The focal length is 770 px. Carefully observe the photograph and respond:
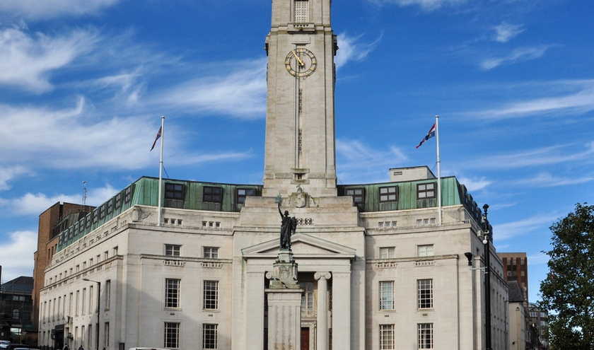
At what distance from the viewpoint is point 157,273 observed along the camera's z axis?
79750 mm

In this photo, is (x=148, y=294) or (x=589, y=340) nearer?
(x=589, y=340)

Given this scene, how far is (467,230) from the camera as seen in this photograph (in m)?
77.4

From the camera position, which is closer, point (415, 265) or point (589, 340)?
point (589, 340)

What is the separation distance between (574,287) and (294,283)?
2369cm

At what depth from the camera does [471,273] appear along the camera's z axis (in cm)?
7550

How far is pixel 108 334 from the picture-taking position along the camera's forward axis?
79.8 metres

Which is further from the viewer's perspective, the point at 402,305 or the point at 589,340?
the point at 402,305

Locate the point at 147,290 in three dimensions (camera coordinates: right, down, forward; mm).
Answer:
(-15271, 11841, 78812)

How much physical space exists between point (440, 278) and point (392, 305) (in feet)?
19.5

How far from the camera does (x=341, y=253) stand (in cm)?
7825

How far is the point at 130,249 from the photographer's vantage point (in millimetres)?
79625

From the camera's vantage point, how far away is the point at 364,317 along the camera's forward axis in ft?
258

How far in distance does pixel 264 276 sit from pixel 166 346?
1248 cm

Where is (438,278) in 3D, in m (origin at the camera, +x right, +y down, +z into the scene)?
(14.11, 10.40, 77.19)

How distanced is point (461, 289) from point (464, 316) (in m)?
2.63

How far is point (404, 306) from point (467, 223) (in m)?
10.7

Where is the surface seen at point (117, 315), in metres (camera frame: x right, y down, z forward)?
(-18.23, 14.31, 78.50)

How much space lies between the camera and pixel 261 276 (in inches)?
3088

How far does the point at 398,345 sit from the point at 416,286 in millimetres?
6200

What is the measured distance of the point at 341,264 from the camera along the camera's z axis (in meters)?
78.4
